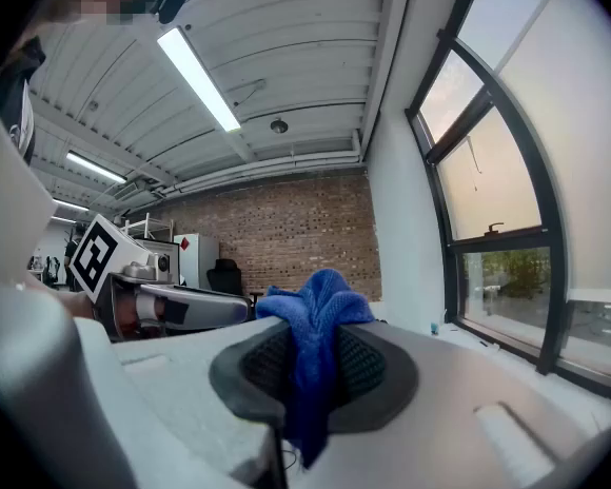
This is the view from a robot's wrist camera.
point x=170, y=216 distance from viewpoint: 296.6 centimetres
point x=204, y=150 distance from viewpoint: 219.2 centimetres
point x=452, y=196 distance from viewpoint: 96.5 centimetres
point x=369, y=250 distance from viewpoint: 230.0 centimetres
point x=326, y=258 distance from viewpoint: 239.6 centimetres
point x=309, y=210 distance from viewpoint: 248.6 centimetres
